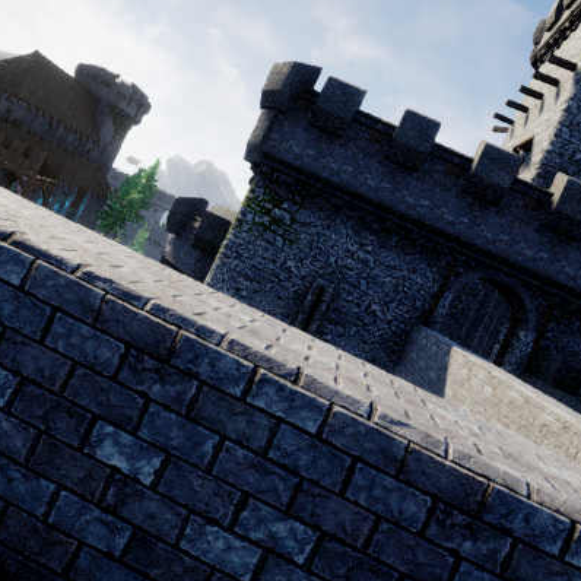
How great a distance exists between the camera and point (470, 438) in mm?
1841

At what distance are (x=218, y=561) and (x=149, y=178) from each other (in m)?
69.6

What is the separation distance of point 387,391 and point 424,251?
51.2 feet

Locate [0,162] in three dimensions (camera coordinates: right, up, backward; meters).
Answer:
(-23.53, 10.61, -38.34)

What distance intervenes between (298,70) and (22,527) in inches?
672

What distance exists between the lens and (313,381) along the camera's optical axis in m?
1.64

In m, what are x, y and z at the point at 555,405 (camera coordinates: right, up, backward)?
(3.61, -1.52, -6.36)

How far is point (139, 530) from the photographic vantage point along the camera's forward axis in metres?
1.68

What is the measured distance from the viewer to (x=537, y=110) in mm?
24552

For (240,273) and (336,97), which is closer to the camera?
(336,97)

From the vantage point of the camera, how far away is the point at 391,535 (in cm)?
159

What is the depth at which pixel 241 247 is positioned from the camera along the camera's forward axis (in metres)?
17.5

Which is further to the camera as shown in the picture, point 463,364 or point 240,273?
point 240,273

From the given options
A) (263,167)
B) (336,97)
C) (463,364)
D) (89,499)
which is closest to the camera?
(89,499)

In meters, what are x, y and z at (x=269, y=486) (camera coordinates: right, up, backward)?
(-0.06, -0.64, -1.62)

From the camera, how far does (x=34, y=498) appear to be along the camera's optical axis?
171 cm

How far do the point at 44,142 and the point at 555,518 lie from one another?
5758 centimetres

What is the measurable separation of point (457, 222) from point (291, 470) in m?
16.0

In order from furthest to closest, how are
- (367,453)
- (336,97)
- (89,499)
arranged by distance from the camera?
(336,97), (89,499), (367,453)

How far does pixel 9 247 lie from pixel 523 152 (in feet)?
88.5

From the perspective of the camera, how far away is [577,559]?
5.00 ft

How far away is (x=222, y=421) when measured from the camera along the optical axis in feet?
5.36

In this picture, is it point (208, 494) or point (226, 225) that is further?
point (226, 225)
